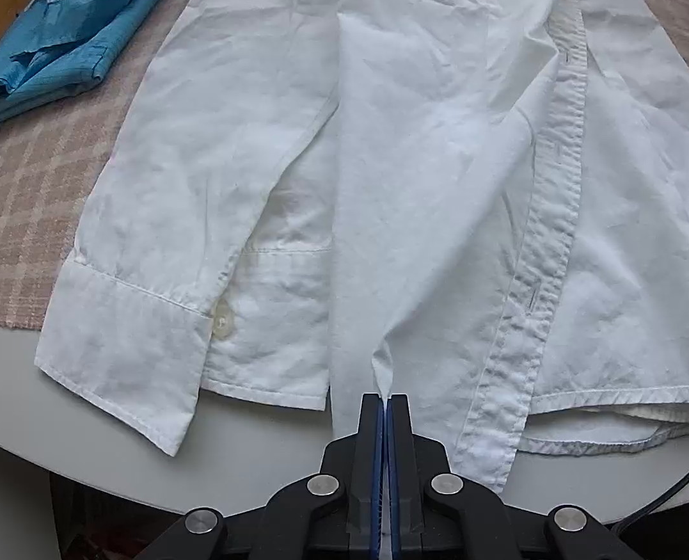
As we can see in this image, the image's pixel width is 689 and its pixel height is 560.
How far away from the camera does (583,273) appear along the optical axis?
14.1 cm

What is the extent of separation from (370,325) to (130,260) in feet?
0.42

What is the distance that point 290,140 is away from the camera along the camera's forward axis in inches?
6.81

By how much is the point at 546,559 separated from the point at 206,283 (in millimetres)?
153

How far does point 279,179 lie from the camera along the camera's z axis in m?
0.17

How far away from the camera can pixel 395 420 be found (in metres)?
0.10

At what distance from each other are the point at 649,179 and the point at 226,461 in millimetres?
229

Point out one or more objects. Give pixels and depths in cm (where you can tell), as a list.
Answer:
- table (11, 394)
- shirt (444, 124): 16.3 cm

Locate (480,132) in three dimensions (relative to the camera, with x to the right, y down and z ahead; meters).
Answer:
(0.058, -0.066, 0.158)

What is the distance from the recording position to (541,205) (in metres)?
0.15

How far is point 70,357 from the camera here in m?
0.17

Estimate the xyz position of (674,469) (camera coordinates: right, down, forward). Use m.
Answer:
(0.153, 0.088, 0.120)

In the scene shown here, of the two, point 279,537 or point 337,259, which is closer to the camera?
point 279,537

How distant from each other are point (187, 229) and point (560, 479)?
0.20 metres

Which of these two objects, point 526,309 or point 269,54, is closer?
point 526,309

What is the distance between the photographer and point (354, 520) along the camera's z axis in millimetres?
70

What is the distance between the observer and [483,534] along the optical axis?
5.8 cm

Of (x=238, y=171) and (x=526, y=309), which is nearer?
(x=526, y=309)
